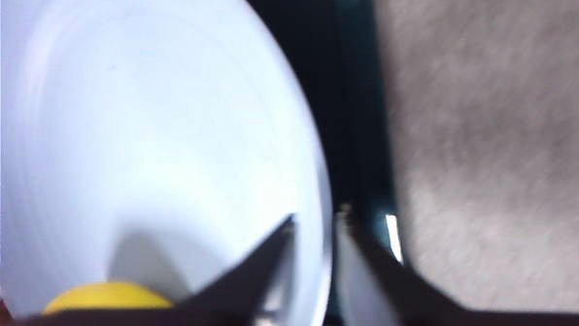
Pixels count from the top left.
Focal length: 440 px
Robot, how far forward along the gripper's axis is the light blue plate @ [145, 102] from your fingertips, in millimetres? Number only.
65
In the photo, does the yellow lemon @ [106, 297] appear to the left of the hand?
yes
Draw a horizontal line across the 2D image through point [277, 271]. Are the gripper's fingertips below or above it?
above
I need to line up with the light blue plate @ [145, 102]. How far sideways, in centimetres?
left by 7
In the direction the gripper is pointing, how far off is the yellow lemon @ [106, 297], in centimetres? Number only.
5
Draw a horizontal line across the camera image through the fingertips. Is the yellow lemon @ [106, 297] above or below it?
below
